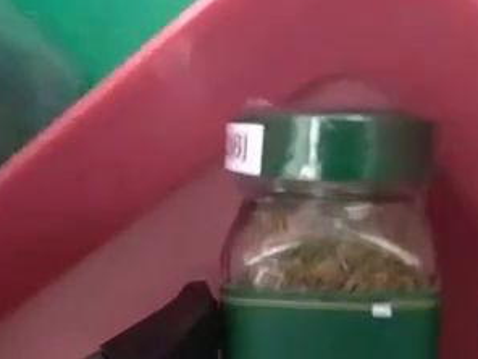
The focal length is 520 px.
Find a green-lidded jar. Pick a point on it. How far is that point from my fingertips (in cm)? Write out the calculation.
Where the fingertips would meet: pixel (348, 309), depth ≈ 11.0 cm
Green-lidded jar: pixel (330, 311), depth ≈ 8.6 cm
Forward = object depth - fingertip depth = 8.6 - 11.0 = -2.4 cm
Right of the fingertips ≈ -0.5 cm
Down from the fingertips ≈ -0.4 cm
Straight-line distance = sqrt(forward^2 + right^2 + down^2) = sqrt((-2.4)^2 + (-0.5)^2 + (-0.4)^2) = 2.5 cm
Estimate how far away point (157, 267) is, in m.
0.14
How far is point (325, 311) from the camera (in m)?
0.09
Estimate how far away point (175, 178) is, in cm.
13.1
